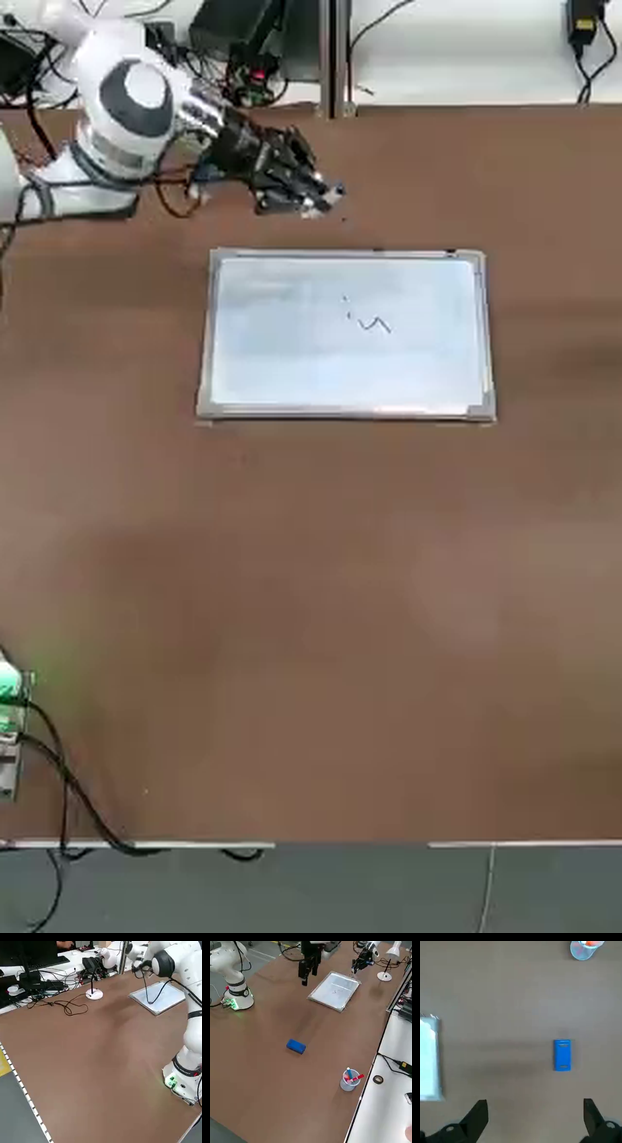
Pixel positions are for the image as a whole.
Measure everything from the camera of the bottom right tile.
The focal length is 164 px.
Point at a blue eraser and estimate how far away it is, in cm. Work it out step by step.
Pixel: (562, 1055)
Opposite edges: (562, 1039), (562, 1071)
Span in pixels = 1071 - 1039 = 32 px
Physical span ≈ 11.0 cm
Depth = focal length × physical span / span in pixels = 164 × 11.0 / 32 = 56.4 cm
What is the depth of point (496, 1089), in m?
0.60
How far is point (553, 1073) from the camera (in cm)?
59.6
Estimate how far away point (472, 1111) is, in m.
0.12
